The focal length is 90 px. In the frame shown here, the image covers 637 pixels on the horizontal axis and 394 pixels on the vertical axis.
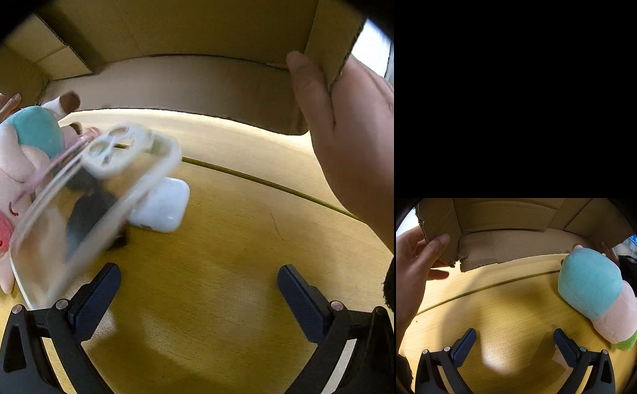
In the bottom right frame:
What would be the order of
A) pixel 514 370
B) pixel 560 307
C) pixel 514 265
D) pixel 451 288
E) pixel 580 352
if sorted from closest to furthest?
pixel 580 352, pixel 514 370, pixel 560 307, pixel 451 288, pixel 514 265

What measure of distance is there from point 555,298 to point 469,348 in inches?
5.82

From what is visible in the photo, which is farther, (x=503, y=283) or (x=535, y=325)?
(x=503, y=283)

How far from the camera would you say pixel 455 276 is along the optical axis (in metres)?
0.184

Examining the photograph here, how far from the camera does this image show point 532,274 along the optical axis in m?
0.178

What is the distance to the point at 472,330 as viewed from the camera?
97mm

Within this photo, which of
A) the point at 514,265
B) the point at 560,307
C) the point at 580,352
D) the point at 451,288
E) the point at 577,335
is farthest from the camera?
the point at 514,265

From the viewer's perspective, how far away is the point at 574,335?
0.108m

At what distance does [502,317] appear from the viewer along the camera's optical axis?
12.8 centimetres

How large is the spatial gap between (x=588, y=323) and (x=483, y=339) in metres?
0.168

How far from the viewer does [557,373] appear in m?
0.080

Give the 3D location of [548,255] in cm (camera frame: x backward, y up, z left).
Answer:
(-23.9, 14.0, -10.2)

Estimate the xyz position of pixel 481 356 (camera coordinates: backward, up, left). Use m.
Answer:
(-0.095, -0.069, 0.042)

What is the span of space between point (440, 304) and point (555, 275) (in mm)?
249

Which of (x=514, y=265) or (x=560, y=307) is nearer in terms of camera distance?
(x=560, y=307)

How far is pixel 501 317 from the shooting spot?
12.8cm

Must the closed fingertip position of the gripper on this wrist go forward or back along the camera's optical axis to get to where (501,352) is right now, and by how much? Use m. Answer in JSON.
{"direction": "back", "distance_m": 0.031}

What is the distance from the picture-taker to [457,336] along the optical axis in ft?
0.355

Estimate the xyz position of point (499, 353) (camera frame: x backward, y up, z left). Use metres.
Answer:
(-0.099, -0.063, 0.019)

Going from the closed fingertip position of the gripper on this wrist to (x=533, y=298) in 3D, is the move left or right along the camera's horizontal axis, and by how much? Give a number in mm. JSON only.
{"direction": "right", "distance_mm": 31}

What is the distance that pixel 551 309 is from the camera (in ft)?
0.444

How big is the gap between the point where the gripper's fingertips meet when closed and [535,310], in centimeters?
3.8

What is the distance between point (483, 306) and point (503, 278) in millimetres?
66

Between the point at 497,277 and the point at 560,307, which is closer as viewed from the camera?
the point at 560,307

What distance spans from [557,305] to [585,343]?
0.080 m

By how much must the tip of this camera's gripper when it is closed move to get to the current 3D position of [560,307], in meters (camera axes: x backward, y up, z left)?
(-0.006, 0.025, -0.073)

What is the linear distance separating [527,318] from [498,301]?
0.053 meters
